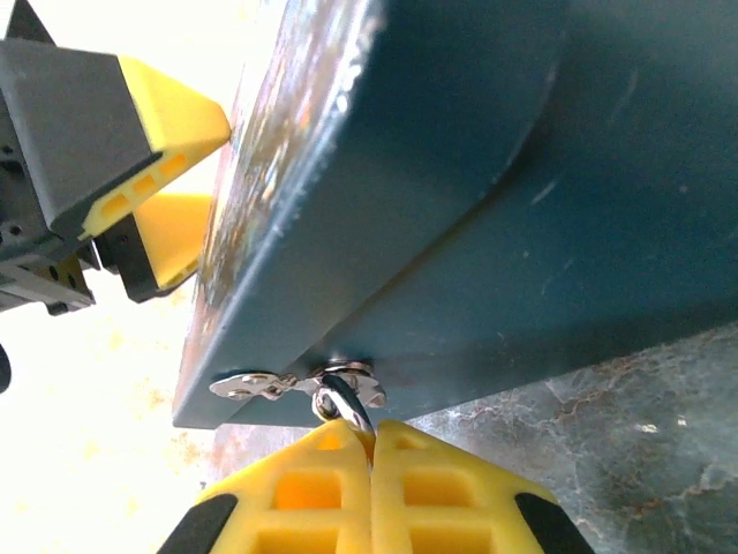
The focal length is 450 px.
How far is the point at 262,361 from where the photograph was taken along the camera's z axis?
0.084 m

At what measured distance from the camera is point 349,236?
5.2 cm

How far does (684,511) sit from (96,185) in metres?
0.159

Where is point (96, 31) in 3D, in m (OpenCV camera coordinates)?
(-0.369, -0.321, 0.593)

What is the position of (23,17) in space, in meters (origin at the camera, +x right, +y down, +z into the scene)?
(-0.148, -0.108, 0.190)

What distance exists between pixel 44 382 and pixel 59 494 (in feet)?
0.467

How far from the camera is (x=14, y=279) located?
0.478ft

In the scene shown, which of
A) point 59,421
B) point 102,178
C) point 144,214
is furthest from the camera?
point 59,421

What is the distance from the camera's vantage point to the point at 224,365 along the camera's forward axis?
0.282 feet

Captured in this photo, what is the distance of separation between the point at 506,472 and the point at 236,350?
0.049m

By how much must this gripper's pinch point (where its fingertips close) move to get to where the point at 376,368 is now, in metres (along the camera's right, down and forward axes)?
(0.000, -0.014, 0.006)

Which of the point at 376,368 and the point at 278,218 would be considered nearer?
the point at 278,218

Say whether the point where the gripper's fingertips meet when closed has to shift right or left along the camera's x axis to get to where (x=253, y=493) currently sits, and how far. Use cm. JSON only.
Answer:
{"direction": "left", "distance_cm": 1.8}

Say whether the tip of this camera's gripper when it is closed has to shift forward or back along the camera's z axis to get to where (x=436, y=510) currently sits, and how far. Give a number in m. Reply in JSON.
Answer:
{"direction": "back", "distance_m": 0.033}

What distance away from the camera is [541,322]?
0.076 metres

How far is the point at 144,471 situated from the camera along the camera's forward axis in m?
0.600

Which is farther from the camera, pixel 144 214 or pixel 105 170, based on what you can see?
pixel 144 214

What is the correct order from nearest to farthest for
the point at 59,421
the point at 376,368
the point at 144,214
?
1. the point at 376,368
2. the point at 144,214
3. the point at 59,421

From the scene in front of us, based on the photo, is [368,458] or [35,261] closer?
[368,458]

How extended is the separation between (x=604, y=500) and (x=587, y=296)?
0.045 m

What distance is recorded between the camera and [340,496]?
2.70 inches

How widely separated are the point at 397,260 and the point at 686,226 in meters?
0.035

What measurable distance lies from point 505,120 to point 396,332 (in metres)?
0.049

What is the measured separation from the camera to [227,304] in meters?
0.069

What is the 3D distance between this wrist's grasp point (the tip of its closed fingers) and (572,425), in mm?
42

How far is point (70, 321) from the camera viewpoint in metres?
0.572

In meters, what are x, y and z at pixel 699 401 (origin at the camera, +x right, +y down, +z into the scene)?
(0.054, 0.021, 0.074)
